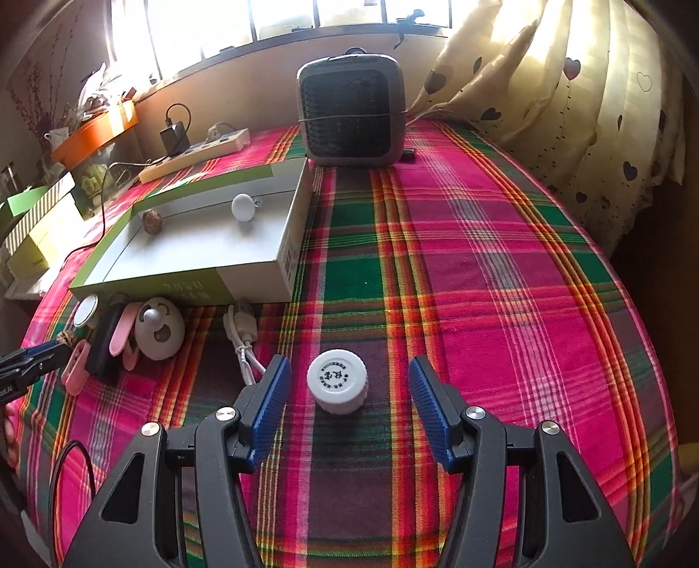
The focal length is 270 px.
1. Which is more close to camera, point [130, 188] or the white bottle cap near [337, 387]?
The white bottle cap near [337, 387] is closer to the camera.
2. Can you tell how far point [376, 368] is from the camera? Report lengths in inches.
Close to 5 inches.
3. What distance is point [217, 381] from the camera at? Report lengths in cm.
Close to 13 centimetres.
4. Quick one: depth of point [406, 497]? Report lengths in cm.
Around 9 centimetres.
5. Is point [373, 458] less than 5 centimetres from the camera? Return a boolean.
False
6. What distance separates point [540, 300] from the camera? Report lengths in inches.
Point [540, 300] sits about 6 inches away.
